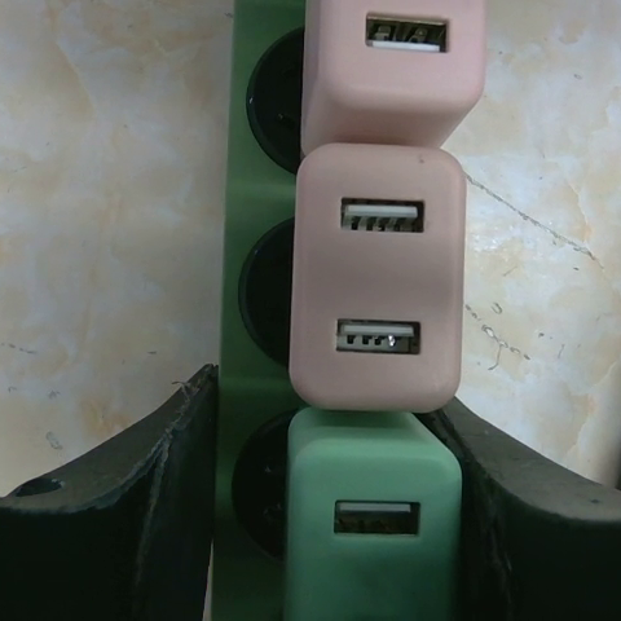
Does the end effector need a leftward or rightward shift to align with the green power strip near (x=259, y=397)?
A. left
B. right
A

